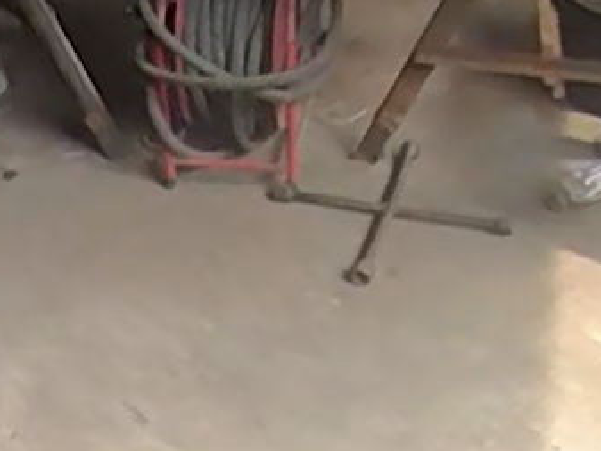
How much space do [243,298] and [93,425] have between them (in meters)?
0.299

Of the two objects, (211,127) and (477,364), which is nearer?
(477,364)

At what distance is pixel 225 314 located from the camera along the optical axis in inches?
62.65

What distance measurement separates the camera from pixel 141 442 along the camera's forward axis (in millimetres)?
1404

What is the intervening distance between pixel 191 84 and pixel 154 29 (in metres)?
0.100

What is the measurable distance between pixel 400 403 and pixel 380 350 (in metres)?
0.094

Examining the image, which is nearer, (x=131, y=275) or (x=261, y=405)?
(x=261, y=405)

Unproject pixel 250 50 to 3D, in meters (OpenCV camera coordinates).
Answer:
(-0.074, -0.259, 1.702)

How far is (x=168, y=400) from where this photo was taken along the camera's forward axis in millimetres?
1467

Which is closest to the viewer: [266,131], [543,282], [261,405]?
[261,405]

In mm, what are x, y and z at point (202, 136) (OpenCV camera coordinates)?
(-158, -144, 1847)

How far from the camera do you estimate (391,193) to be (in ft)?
5.841

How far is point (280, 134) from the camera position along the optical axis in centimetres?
183.2

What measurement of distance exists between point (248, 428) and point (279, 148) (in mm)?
558

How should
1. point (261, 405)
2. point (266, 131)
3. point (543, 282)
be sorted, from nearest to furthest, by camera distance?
1. point (261, 405)
2. point (543, 282)
3. point (266, 131)

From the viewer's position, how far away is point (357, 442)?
140.5 cm

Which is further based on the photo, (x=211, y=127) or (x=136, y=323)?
(x=211, y=127)

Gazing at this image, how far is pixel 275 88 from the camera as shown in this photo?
1.708 meters

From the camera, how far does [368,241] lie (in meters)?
1.689

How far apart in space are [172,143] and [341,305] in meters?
0.380

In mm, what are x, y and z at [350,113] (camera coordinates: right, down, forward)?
(81, -187, 1925)

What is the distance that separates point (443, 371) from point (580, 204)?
1.335 feet

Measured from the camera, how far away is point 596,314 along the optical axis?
156.3 centimetres
